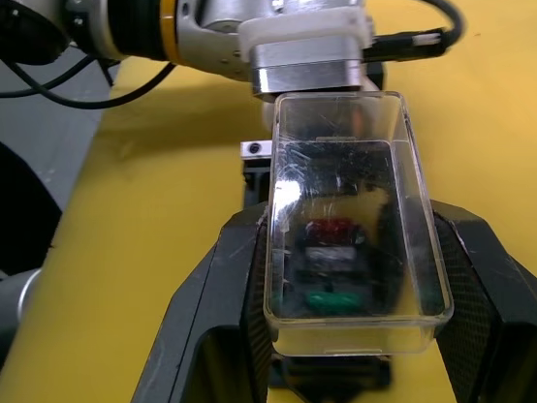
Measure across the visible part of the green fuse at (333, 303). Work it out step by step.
Real size ~ 1.1 cm
Edges: (305, 302), (360, 304)
Apparent size = sqrt((360 - 305)**2 + (304 - 302)**2) = 55 px
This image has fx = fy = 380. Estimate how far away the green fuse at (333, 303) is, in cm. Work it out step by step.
Depth = focal length * real size / apparent size = 380 * 1.1 / 55 = 7.6 cm
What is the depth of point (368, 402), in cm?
14.7
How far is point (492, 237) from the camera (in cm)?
7.3
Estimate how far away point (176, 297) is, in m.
0.06
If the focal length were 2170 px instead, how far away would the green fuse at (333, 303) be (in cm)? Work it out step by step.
Depth = focal length * real size / apparent size = 2170 * 1.1 / 55 = 43.4 cm
